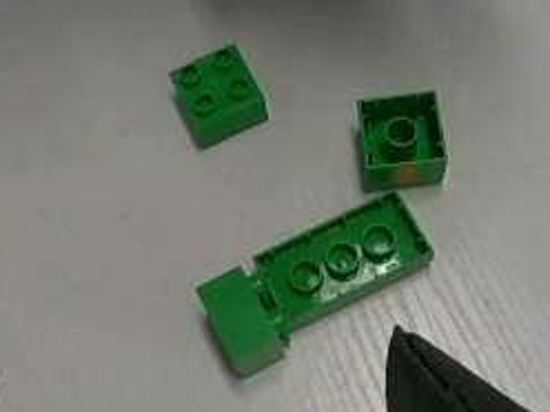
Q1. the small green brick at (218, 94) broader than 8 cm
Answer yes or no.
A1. No

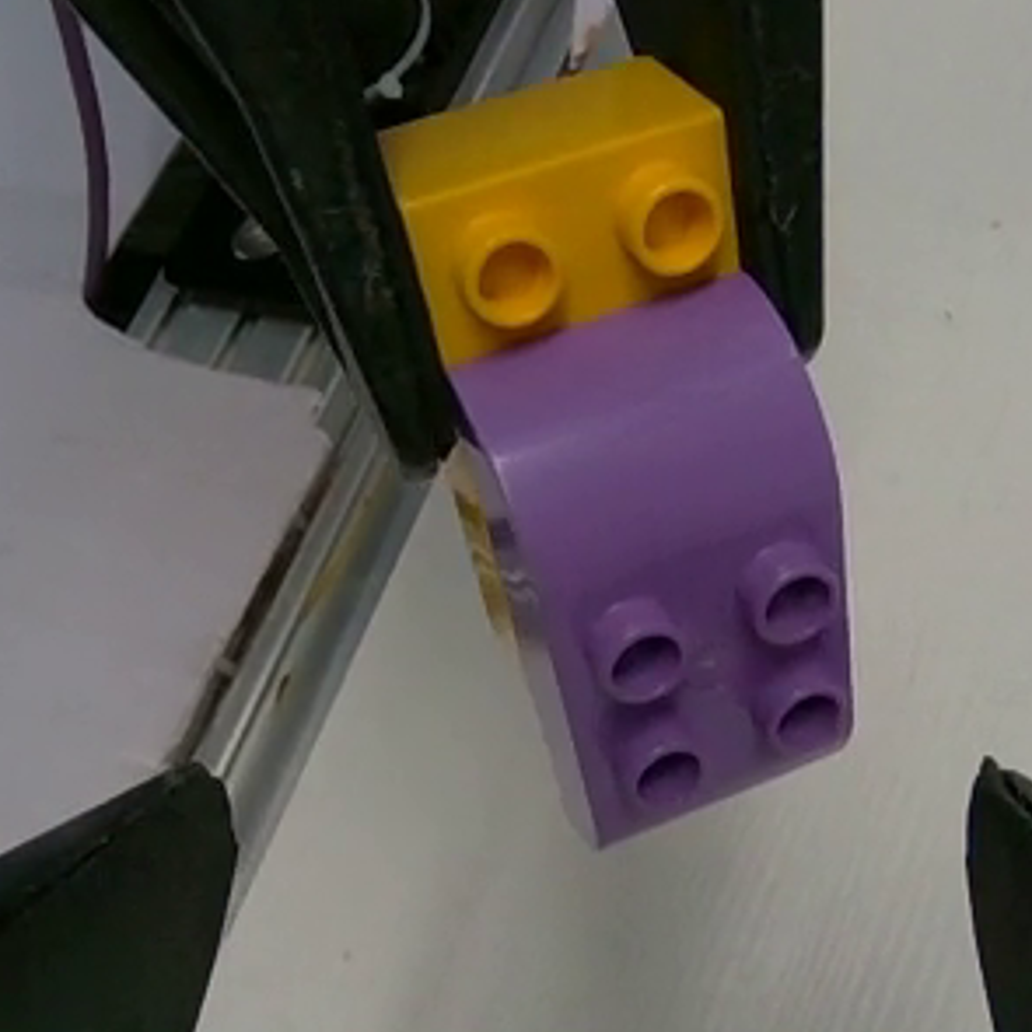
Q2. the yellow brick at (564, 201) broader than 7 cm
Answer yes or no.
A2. No

